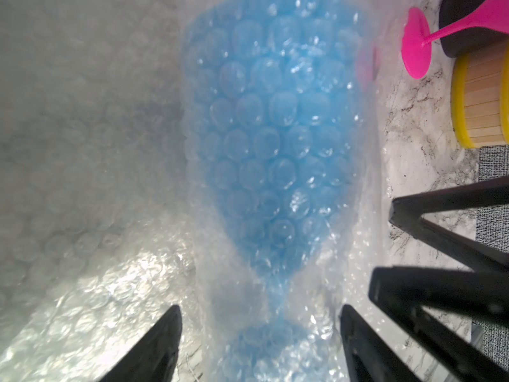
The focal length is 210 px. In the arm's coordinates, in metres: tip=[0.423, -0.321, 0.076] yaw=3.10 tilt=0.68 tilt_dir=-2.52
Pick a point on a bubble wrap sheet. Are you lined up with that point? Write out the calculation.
Bubble wrap sheet: pixel (68, 255)
Going straight down, the gripper lands at: (208, 266)
Error right in the image ≈ -0.073 m
Error up in the image ≈ 0.021 m
Image right, in the arm's axes = (cos(yaw), sin(yaw)) = (cos(3.10), sin(3.10)) = (-0.999, 0.042)
Image up, in the arm's axes = (-sin(yaw), cos(yaw)) = (-0.042, -0.999)
Move = error right · image right + error up · image up = -0.073 · (-0.999, 0.042) + 0.021 · (-0.042, -0.999) = (0.072, -0.024) m
Target = tip + move = (0.423, -0.321) + (0.072, -0.024) = (0.495, -0.345) m
Length of the move = √(0.072² + (-0.024)²) = 0.076 m
Lined up (within 0.02 m)? 0.076 ≥ 0.02, so no
